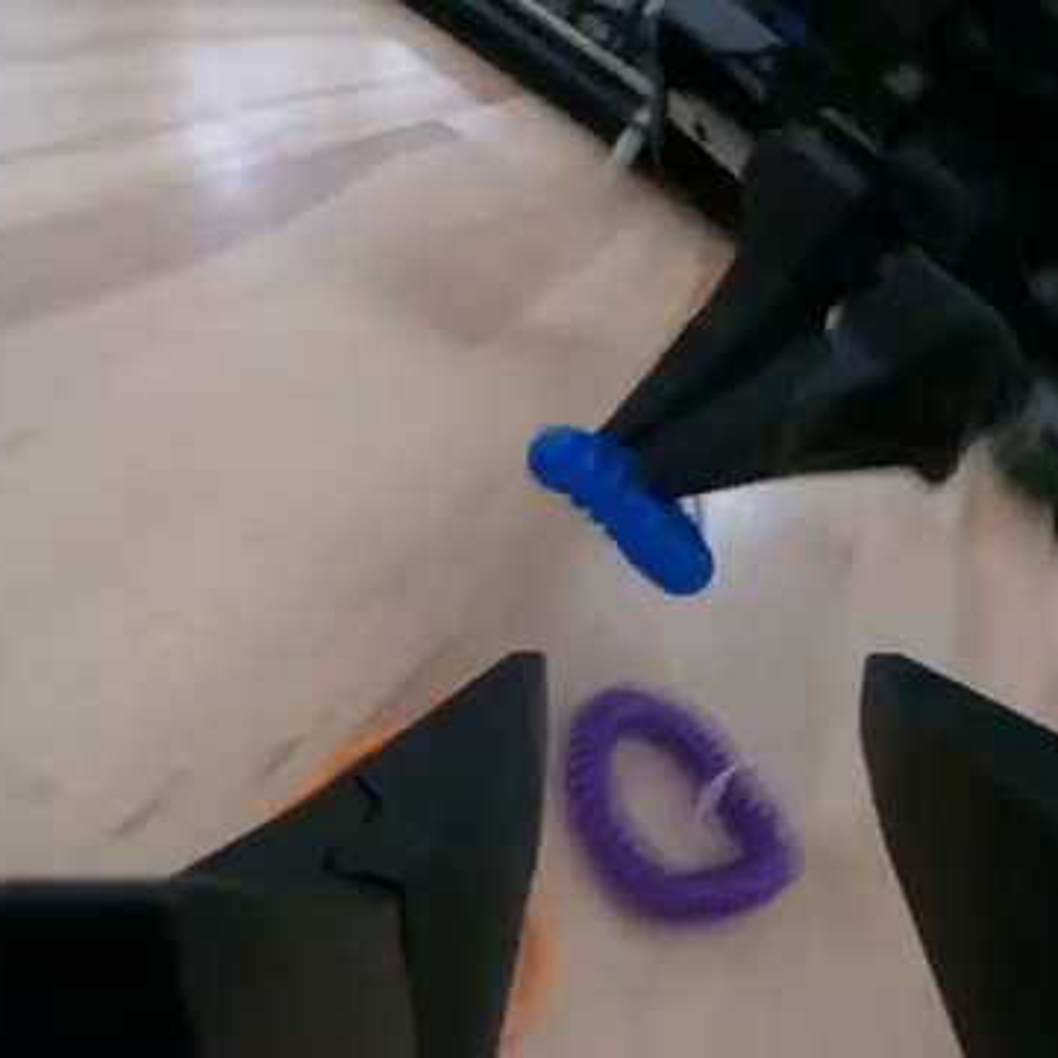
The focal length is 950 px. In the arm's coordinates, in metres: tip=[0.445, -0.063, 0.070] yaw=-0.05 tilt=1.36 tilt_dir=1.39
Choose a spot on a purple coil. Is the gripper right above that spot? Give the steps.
Purple coil: at (706, 894)
Going straight down, the gripper lands at: (455, 1009)
Offset right in the image ≈ 0.044 m
Offset up in the image ≈ 0.032 m
Image right, in the arm's axes = (cos(yaw), sin(yaw)) = (cos(-0.05), sin(-0.05)) = (0.999, -0.050)
Image up, in the arm's axes = (-sin(yaw), cos(yaw)) = (0.050, 0.999)
Move = offset right × image right + offset up × image up = 0.044 × (0.999, -0.050) + 0.032 × (0.050, 0.999) = (0.046, 0.030) m
New position = tip + move = (0.445, -0.063) + (0.046, 0.030) = (0.491, -0.033) m
Distance to move = √(0.046² + 0.030²) = 0.055 m
Lined up (within 0.02 m)? 0.055 ≥ 0.02, so no
